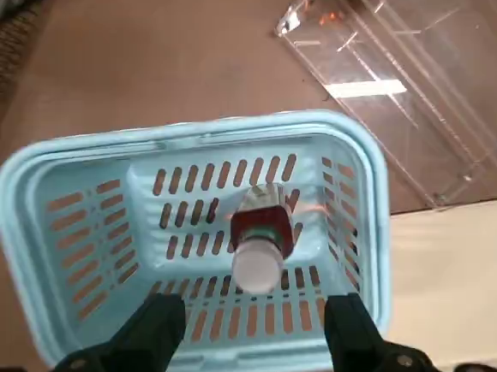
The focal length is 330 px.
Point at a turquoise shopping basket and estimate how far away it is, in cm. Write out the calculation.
Location: (373, 185)
Endpoints: (10, 271), (389, 233)
Size in pixels = √((389 − 10)² + (271 − 233)²) = 381 px
Real size ≈ 32.2 cm
Depth = focal length × real size ÷ size in pixels = 330 × 32.2 ÷ 381 = 27.9 cm
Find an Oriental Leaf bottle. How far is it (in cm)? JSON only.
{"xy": [260, 240], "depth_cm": 26.6}
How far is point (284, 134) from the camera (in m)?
0.26
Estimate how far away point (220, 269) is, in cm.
46.8
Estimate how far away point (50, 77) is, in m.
0.42
